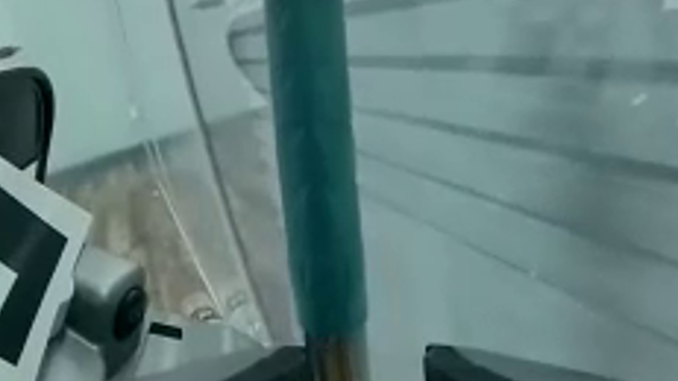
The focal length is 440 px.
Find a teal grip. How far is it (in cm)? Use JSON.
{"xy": [306, 42], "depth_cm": 9.3}
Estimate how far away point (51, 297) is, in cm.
9.5
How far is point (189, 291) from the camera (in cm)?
137.8
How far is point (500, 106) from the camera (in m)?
0.129
